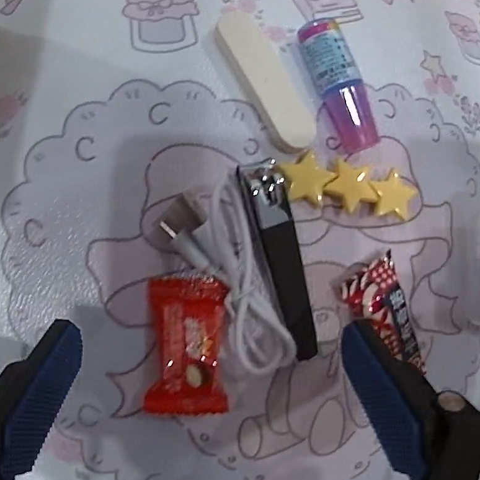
1. If someone meant to list the red candy seen at (186, 346) and the star clip from right to left but mistakenly went left to right, which would they name first, the red candy seen at (186, 346) or the star clip?
the red candy
2. Suppose a haze effect is added that grows stronger toward the top of the picture; which of the star clip or the red candy seen at (186, 346) looks hazier?
the star clip
3. If you're looking at the nail clipper in the image and want to look at the red candy seen at (186, 346) next, which way do you shift your gaze, right or left?
left
4. To make the dark snack bar bump the nail clipper by a sideways shove, should the shove go leftward or rightward, as the camera sees it?
leftward
